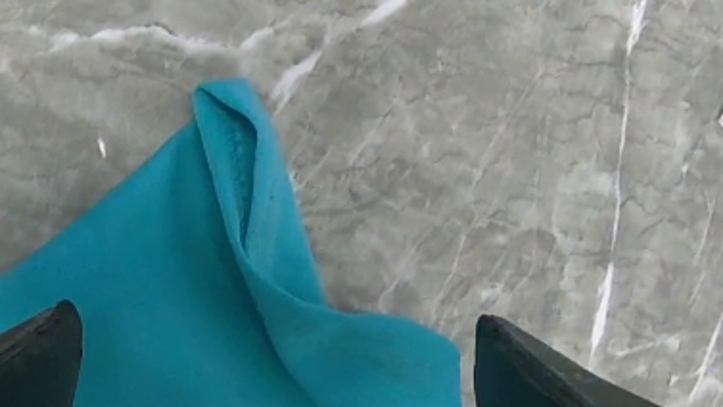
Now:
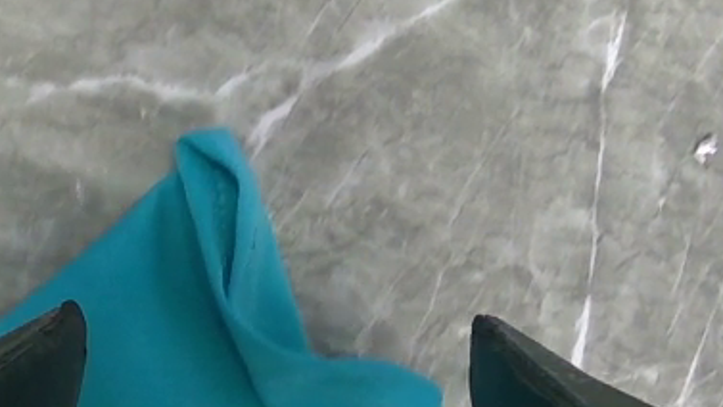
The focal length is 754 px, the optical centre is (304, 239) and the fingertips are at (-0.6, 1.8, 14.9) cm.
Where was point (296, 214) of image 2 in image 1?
[319, 171]
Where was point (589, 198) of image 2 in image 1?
[613, 163]
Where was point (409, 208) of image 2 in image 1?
[432, 168]
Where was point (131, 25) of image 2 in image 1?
out of view
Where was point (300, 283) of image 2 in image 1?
[322, 241]
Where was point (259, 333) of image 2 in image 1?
[277, 287]
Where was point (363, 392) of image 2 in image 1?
[382, 351]
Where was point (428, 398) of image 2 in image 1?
[448, 359]
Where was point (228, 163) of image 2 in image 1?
[246, 114]
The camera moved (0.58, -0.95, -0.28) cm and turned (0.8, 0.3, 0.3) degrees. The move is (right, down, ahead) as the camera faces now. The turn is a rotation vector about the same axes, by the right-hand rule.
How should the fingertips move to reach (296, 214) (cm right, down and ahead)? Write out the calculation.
Same point in image 1: (319, 171)
Lens distortion: small
Without the rotation = (319, 171) rotated by (-0.8, -0.3, -0.3) degrees = (315, 182)
Disparity in y = 182 - 214 = -32 px
Pixels from centre = 182 - 239 = -57 px
Depth = (focal length × move down - pixels from centre × move ahead) / disparity = (754 × (-0.95) - (-57) × (-0.28)) / (-32) = (-716.3 - 15.96) / (-32) = -732.26 / (-32) = 22.9 cm
Right of the camera = (x - centre x) × depth / focal length = (296 - 304) × 22.9 / 754 = -0.2 cm
Down from the camera = (y - centre y) × depth / focal length = (214 - 239) × 22.9 / 754 = -0.8 cm
Offset = (right, down, depth) - fingertips = (-0.2, -0.8, 22.9) - (-0.6, 1.8, 14.9) = (0.4, -2.6, 8.0) cm
Would the fingertips close on that exact spot? no
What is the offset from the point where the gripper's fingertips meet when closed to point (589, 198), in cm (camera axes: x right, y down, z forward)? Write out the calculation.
Same point in image 1: (613, 163)
Lens distortion: small
Without the rotation = (613, 163) rotated by (-0.8, -0.3, -0.3) degrees = (608, 172)
Disparity in y = 172 - 198 = -26 px
Pixels from centre = 172 - 239 = -67 px
Depth = (focal length × move down - pixels from centre × move ahead) / disparity = (754 × (-0.95) - (-67) × (-0.28)) / (-26) = (-716.3 - 18.76) / (-26) = -735.06 / (-26) = 28.3 cm
Right of the camera = (x - centre x) × depth / focal length = (589 - 304) × 28.3 / 754 = 10.7 cm
Down from the camera = (y - centre y) × depth / focal length = (198 - 239) × 28.3 / 754 = -1.5 cm
Offset = (right, down, depth) - fingertips = (10.7, -1.5, 28.3) - (-0.6, 1.8, 14.9) = (11.3, -3.3, 13.4) cm
Would the fingertips close on that exact spot? no
